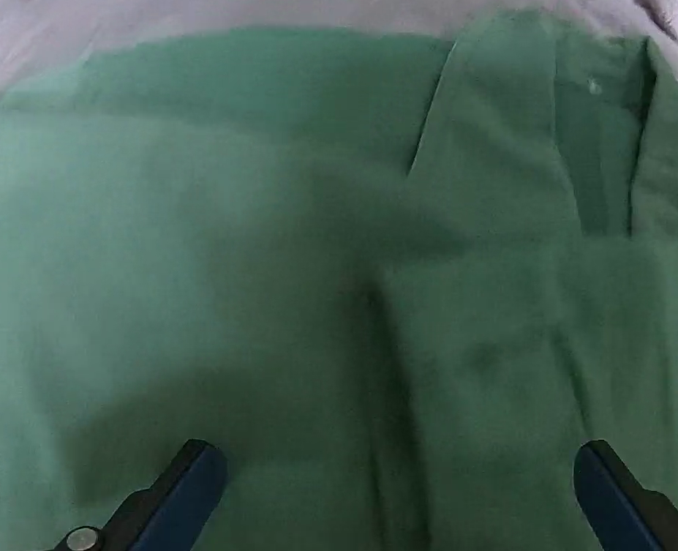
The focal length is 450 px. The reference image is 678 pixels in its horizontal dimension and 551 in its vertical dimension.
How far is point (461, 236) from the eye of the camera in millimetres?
135

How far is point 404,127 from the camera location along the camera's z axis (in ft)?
0.490

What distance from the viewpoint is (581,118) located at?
175mm

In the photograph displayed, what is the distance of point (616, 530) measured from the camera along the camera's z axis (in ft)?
0.231

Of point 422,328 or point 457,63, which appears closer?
point 422,328

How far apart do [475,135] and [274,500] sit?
0.136 meters

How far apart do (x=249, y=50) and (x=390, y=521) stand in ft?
0.521

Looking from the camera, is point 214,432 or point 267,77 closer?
point 214,432

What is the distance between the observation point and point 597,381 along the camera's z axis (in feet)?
0.403

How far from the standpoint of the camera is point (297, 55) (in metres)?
0.153

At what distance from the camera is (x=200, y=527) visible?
3.53 inches

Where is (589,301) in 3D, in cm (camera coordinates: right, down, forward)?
(8.3, 0.8, 13.3)

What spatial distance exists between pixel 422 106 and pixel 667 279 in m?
0.118

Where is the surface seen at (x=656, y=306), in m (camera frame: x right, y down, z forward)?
(0.118, 0.010, 0.138)

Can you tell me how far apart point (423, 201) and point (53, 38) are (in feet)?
0.690

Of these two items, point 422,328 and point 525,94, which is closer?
point 422,328

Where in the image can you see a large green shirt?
[248,293]

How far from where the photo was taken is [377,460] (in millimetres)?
109
